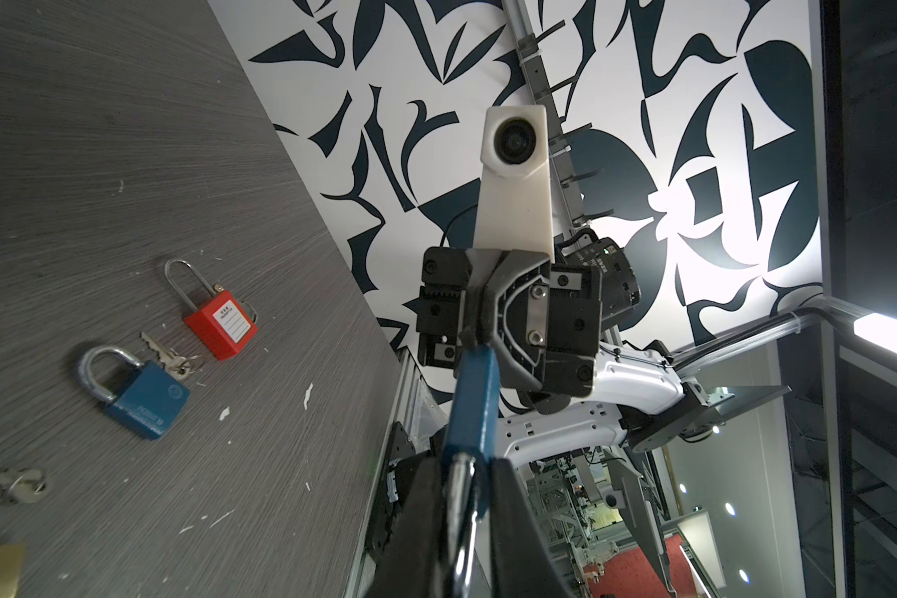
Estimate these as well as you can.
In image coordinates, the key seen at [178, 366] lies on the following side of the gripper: left.
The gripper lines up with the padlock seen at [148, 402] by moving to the left.
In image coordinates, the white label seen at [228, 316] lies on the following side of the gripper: left.
